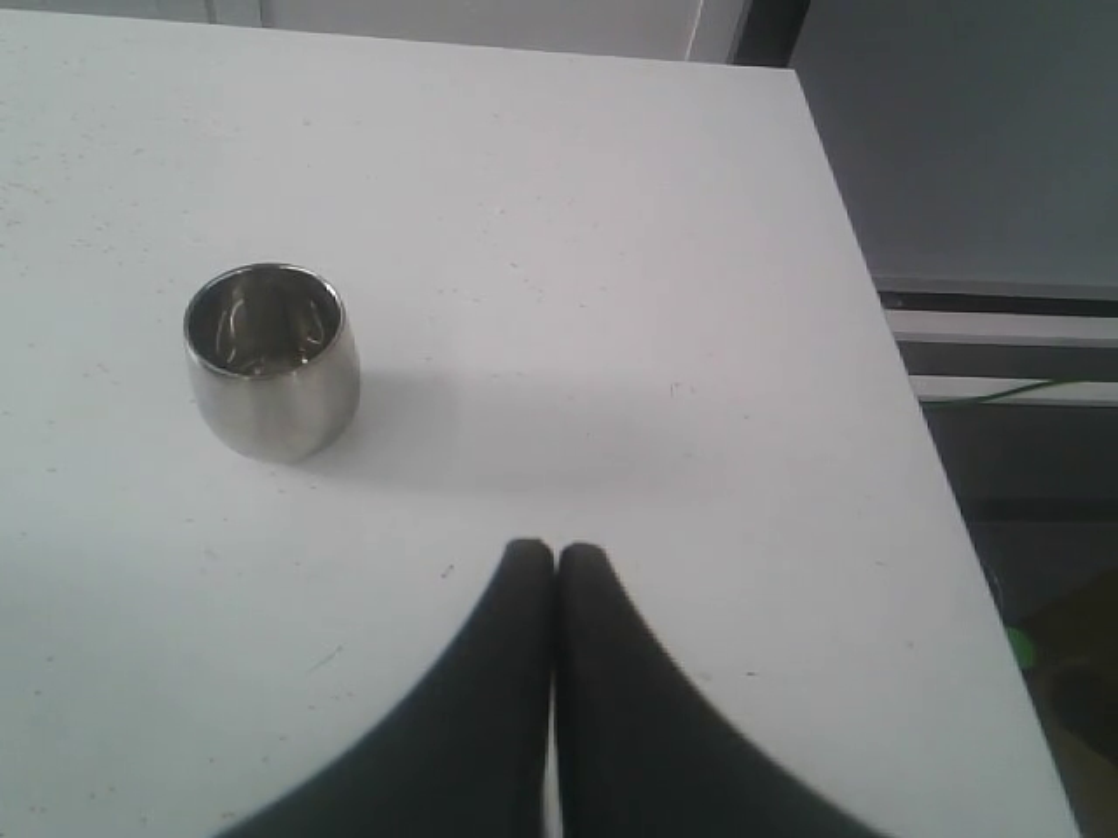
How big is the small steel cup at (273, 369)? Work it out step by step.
Real size ≈ 9.2 cm
Edge pixels: (253, 266), (292, 461)
Apparent size = √((292 - 253)² + (461 - 266)²) = 199 px
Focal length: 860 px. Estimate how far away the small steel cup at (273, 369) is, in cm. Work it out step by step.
Distance from the camera = focal length · real size / apparent size = 860 · 9.2 / 199 = 39.8 cm
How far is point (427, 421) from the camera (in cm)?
44.5
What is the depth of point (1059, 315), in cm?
143.9
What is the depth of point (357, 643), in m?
0.372
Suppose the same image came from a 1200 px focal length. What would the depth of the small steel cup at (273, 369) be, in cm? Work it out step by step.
Distance from the camera = focal length · real size / apparent size = 1200 · 9.2 / 199 = 55.5 cm
